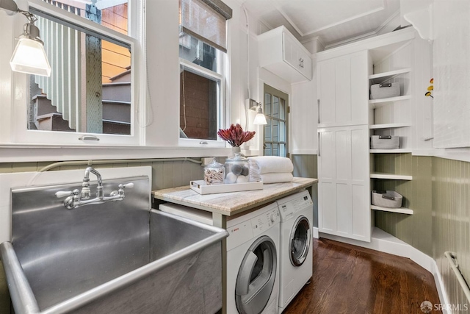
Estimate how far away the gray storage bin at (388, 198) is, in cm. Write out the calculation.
Opposite edges: (371, 198), (402, 200)
Actual size ~ 37.0 cm
Size in the image = sqrt((402 - 371)**2 + (200 - 198)**2) = 31 px
Focal length ~ 210 px
Distance = focal length * actual size / size in the image = 210 * 37.0 / 31 = 250.6 cm
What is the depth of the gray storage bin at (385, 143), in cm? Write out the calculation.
Opposite edges: (370, 142), (399, 142)
Actual size ~ 34.3 cm
Size in the image = 399 - 370 = 29 px
Distance = focal length * actual size / size in the image = 210 * 34.3 / 29 = 248.4 cm
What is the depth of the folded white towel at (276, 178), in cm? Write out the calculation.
Opposite edges: (260, 179), (293, 177)
Actual size ~ 30.1 cm
Size in the image = sqrt((293 - 260)**2 + (179 - 177)**2) = 33 px
Distance = focal length * actual size / size in the image = 210 * 30.1 / 33 = 191.5 cm
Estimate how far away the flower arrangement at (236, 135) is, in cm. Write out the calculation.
Opposite edges: (217, 133), (255, 133)
Actual size ~ 30.5 cm
Size in the image = 255 - 217 = 38 px
Distance = focal length * actual size / size in the image = 210 * 30.5 / 38 = 168.6 cm
